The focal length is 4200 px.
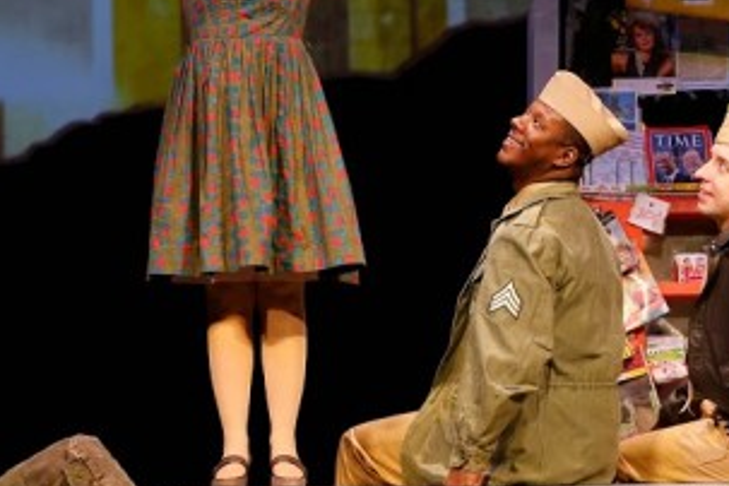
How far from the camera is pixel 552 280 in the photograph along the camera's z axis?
30.6 feet

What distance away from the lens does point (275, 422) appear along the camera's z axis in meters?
9.63

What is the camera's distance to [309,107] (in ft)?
31.3

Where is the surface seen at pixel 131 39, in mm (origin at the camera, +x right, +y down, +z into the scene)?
(-792, -690, 14250)

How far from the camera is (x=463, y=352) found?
31.5 ft

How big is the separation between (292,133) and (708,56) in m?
4.26

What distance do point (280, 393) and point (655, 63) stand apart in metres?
4.11

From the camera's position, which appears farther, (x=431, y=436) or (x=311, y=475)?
(x=311, y=475)

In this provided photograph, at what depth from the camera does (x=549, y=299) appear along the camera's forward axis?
927cm

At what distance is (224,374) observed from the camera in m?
9.62

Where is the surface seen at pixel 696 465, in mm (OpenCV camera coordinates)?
(770, 516, 9750)

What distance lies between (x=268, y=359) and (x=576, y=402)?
76 centimetres

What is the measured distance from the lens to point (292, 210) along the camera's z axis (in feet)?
31.0

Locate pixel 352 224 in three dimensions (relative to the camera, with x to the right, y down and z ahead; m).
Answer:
(-0.03, -0.04, 9.46)

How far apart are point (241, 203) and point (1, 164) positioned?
4985 millimetres

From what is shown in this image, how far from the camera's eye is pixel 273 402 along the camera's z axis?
9.63 metres

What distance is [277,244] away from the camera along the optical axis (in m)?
9.51

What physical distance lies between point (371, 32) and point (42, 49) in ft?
3.68

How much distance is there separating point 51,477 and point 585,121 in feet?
4.83
